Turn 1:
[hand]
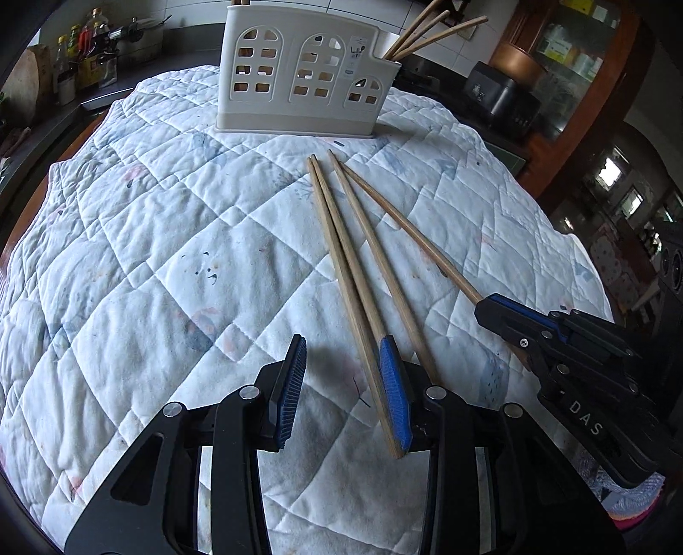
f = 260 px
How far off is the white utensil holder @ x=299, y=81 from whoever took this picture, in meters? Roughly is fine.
0.21 m
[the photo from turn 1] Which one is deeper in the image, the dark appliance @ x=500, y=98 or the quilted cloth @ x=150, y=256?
the dark appliance
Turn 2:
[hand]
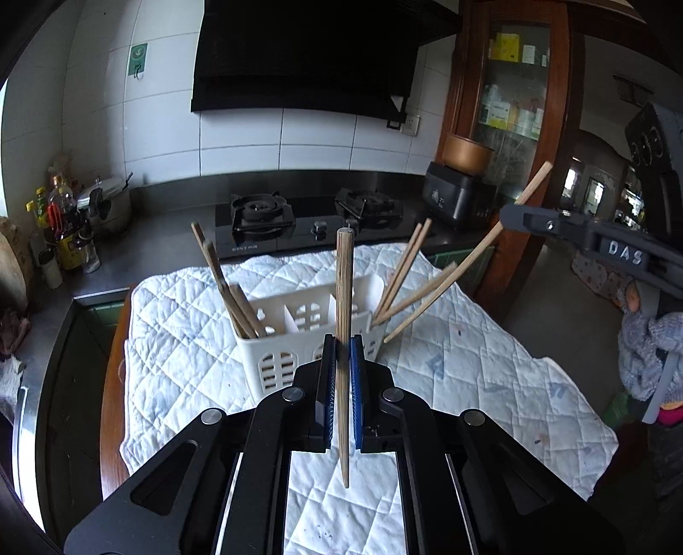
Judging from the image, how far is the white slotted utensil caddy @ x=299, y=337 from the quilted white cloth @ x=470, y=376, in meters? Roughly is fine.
0.31 m
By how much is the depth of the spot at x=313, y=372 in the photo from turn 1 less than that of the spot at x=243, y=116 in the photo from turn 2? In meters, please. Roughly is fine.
0.69 m
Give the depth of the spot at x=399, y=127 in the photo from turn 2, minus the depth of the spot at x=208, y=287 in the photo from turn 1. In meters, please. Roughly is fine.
0.97 m
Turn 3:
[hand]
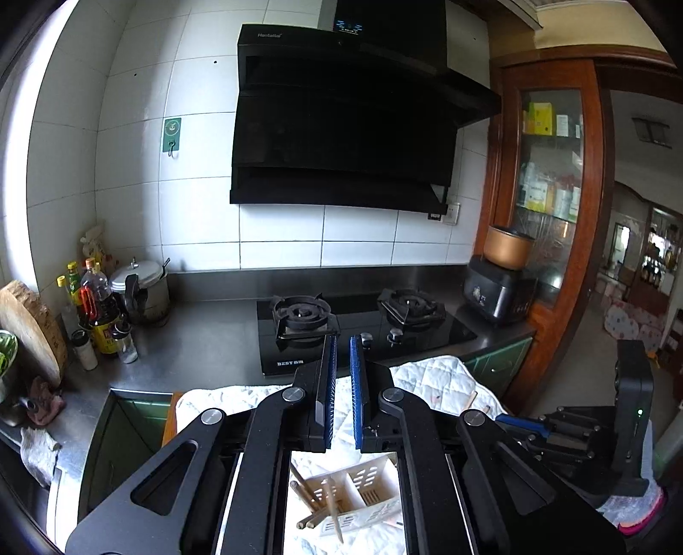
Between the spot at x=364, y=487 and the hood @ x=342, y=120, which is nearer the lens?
the spot at x=364, y=487
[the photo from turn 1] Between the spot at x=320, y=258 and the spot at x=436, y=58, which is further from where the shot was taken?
the spot at x=436, y=58
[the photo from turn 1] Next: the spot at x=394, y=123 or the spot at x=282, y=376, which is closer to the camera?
the spot at x=282, y=376
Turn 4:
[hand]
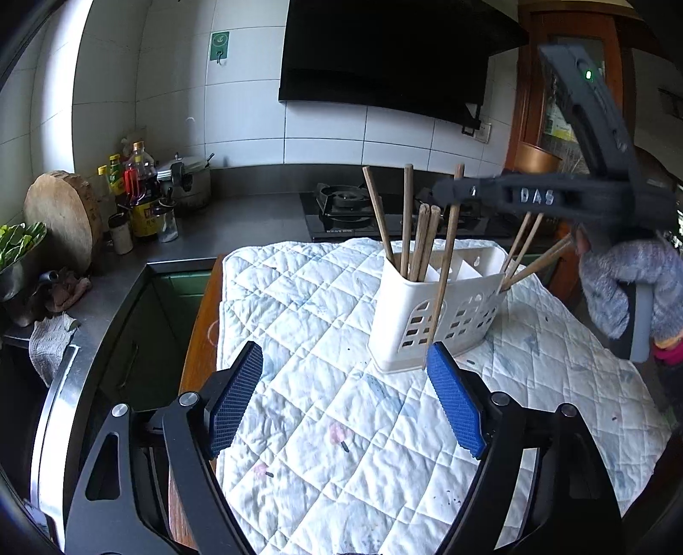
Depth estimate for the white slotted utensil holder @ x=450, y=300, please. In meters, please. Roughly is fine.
0.27 m
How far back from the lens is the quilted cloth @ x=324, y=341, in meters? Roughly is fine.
0.36 m
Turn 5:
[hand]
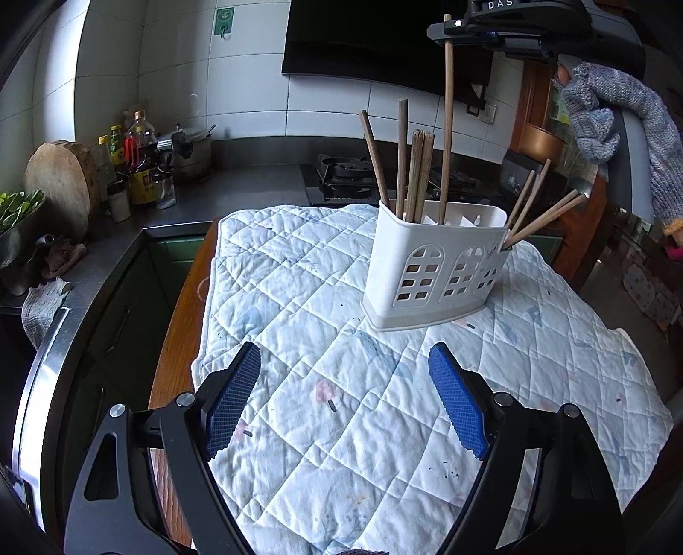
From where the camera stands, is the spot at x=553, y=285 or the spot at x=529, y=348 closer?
the spot at x=529, y=348
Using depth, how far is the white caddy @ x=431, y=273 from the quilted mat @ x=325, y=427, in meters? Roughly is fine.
0.19 m
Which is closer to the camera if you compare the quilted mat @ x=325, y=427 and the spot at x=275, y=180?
the quilted mat @ x=325, y=427
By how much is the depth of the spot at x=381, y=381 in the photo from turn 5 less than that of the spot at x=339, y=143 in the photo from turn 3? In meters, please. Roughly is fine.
0.58 m
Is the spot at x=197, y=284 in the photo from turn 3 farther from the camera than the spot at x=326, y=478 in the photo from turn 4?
yes
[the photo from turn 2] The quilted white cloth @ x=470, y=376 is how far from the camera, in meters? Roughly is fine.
0.39 m
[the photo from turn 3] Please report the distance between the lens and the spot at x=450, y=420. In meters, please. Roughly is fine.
0.07 m
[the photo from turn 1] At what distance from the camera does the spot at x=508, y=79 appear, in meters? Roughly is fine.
0.62 m
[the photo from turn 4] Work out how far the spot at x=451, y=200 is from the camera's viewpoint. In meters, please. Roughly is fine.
0.18 m
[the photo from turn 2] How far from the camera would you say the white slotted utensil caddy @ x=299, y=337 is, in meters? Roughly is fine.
0.25 m
